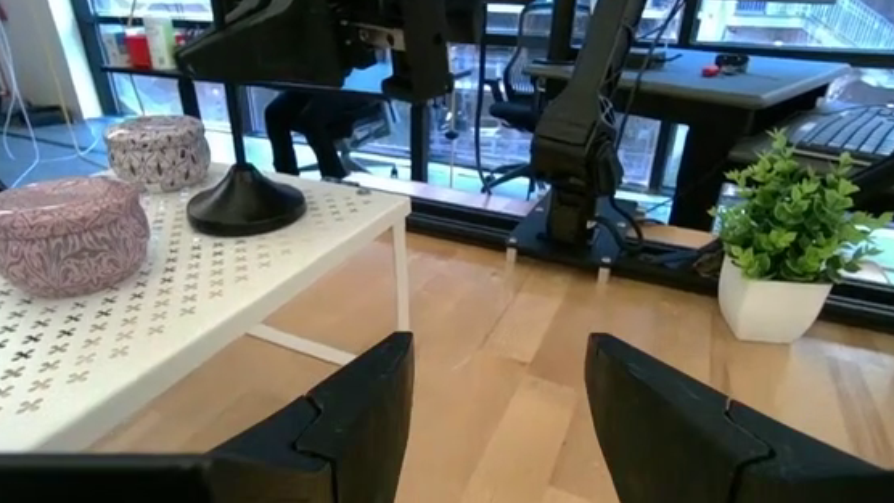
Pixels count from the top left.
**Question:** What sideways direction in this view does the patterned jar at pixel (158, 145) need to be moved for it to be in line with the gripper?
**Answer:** right

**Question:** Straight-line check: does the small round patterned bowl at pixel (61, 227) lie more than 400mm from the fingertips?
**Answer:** No.

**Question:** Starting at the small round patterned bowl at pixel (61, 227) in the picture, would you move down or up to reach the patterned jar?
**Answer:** up

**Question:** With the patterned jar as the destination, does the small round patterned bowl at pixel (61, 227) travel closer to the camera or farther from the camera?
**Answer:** farther

